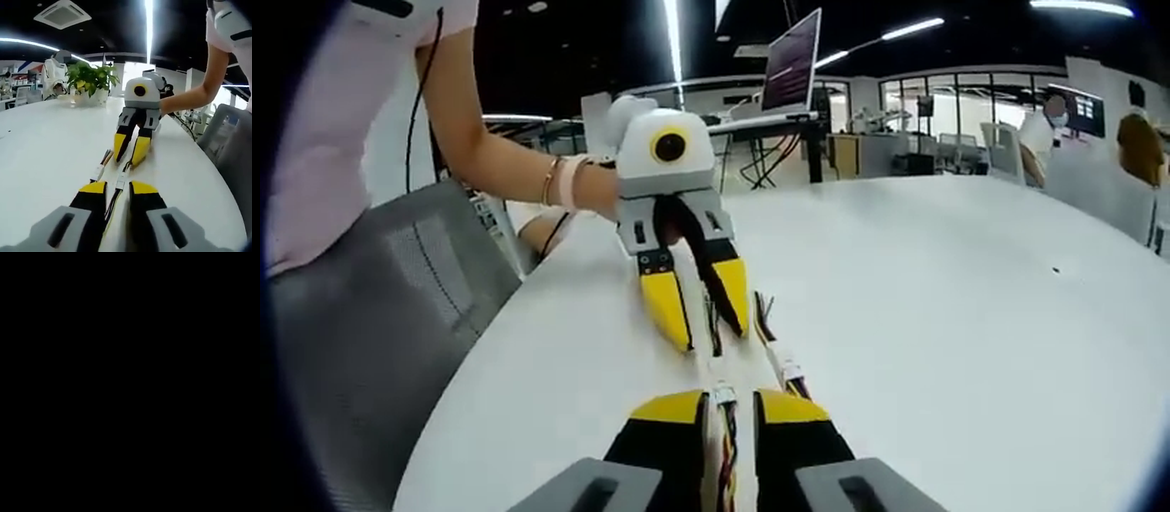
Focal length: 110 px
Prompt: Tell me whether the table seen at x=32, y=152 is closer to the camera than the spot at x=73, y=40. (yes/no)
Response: yes

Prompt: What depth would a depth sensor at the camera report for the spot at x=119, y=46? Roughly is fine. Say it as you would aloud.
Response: three hundred sixty-two centimetres

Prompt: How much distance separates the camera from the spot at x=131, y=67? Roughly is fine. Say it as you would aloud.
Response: five hundred three centimetres

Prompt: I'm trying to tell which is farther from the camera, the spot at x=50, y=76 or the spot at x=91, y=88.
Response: the spot at x=50, y=76

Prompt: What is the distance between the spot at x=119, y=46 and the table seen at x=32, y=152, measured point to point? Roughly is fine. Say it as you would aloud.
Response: four hundred seventy-six centimetres

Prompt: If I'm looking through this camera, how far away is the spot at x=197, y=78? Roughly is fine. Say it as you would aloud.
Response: three hundred eighty-seven centimetres

